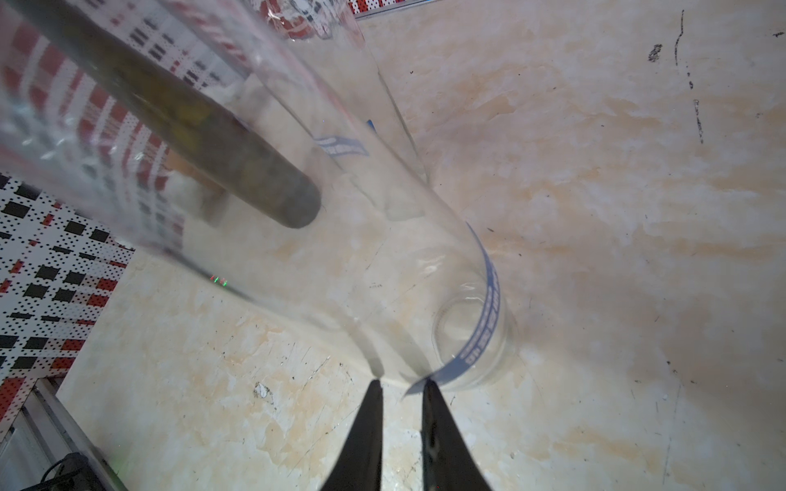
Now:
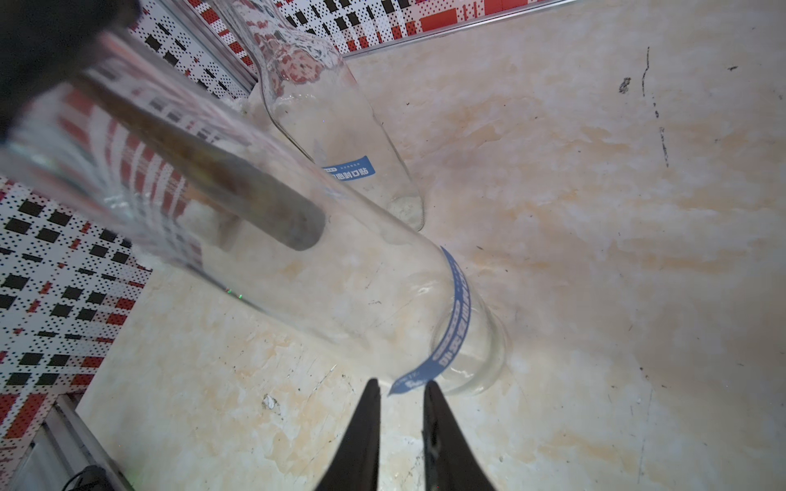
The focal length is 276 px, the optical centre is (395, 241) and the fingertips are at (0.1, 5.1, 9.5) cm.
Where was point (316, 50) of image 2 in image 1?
out of view
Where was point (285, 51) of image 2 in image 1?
out of view
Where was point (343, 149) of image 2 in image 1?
[345, 115]
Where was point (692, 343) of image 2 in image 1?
[726, 336]
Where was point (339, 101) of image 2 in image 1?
[344, 61]
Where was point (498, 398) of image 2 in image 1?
[509, 391]
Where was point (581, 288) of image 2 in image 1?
[603, 275]
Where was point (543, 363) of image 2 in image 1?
[559, 355]
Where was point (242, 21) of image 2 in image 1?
out of view
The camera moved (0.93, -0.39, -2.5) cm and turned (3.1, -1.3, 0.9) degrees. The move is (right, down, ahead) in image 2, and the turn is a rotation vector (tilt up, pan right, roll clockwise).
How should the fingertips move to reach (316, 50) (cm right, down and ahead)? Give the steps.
In image 1: out of view, so can't triangulate
Estimated depth: about 17.8 cm
Right of the camera: about -5.1 cm
Down from the camera: about -11.5 cm
Offset = (right, down, depth) - fingertips = (-5.1, -11.5, 17.8) - (0.1, 5.1, 9.5) = (-5.2, -16.6, 8.3) cm
Would closing now pinch that exact spot? no
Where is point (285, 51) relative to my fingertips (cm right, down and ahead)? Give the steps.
In image 1: out of view, so can't triangulate
Estimated depth: about 16.8 cm
Right of the camera: about -6.7 cm
Down from the camera: about -10.8 cm
Offset = (right, down, depth) - fingertips = (-6.7, -10.8, 16.8) - (0.1, 5.1, 9.5) = (-6.8, -15.9, 7.3) cm
Would closing now pinch that exact spot? no
